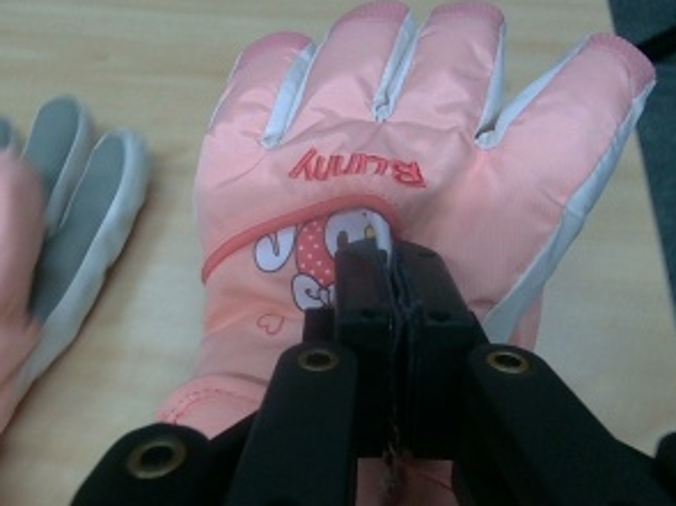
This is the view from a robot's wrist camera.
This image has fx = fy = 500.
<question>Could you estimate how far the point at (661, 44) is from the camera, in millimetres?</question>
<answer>Approx. 1055 mm.</answer>
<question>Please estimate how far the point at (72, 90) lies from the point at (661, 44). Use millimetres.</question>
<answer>Approx. 1190 mm.</answer>
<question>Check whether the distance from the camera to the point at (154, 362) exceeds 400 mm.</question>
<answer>No.</answer>
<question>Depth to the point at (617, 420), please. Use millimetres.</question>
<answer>Approx. 184 mm.</answer>
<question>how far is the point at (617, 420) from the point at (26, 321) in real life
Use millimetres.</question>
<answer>Approx. 220 mm.</answer>
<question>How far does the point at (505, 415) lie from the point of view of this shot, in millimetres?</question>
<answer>Approx. 59 mm.</answer>
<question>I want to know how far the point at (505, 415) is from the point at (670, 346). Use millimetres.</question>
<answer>Approx. 179 mm.</answer>
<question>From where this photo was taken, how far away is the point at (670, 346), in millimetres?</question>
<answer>Approx. 198 mm.</answer>
